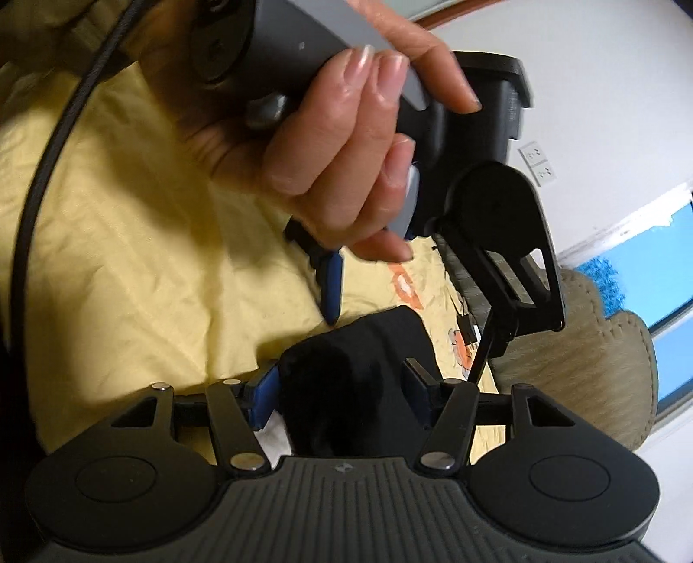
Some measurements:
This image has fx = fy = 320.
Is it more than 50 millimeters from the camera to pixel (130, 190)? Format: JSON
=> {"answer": true}
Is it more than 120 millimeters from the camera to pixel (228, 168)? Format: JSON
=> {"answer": false}
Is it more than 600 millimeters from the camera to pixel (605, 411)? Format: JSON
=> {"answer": true}
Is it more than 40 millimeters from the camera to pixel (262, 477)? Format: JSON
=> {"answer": true}
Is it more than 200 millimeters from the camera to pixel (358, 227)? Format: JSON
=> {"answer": false}
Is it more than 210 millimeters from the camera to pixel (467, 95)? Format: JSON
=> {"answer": false}
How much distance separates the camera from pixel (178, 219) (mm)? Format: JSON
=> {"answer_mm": 128}
